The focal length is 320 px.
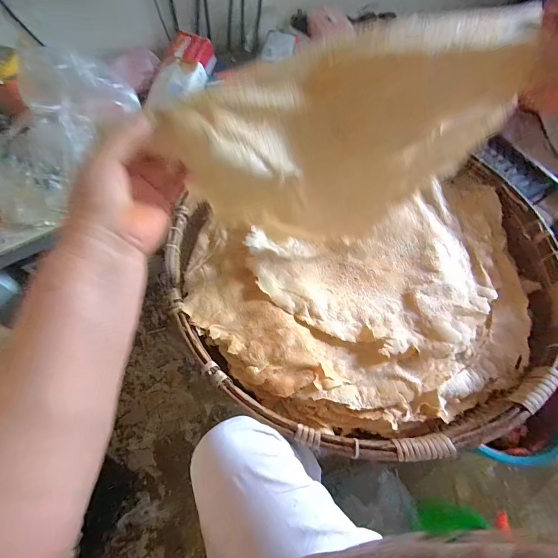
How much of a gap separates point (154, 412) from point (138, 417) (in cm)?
4.0

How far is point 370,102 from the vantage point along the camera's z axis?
0.326m

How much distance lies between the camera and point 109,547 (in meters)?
0.731

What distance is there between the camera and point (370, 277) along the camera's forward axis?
62.5 centimetres

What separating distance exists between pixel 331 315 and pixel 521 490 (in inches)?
25.70

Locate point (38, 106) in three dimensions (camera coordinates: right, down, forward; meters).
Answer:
(-0.449, -0.322, 0.602)

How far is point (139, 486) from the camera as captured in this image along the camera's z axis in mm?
792

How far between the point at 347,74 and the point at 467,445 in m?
0.479

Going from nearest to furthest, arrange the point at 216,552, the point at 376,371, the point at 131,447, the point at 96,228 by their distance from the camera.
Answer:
the point at 96,228
the point at 216,552
the point at 376,371
the point at 131,447

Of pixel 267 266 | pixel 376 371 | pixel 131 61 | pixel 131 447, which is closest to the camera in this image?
pixel 376 371

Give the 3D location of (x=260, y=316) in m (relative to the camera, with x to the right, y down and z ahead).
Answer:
(-0.032, 0.067, 0.573)

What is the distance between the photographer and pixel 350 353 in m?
0.553

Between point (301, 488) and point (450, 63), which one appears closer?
point (450, 63)

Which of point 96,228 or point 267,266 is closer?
point 96,228

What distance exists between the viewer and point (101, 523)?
29.53 inches

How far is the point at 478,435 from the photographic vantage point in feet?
1.446

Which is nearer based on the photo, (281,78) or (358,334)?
(281,78)

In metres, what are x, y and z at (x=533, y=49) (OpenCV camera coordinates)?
(0.212, -0.191, 0.267)

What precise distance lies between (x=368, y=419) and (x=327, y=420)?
6.5cm

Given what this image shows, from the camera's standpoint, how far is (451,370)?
53.7 centimetres

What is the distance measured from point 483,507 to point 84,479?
35.96 inches

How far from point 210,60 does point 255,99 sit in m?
0.665

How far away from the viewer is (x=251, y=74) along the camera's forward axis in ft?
0.886
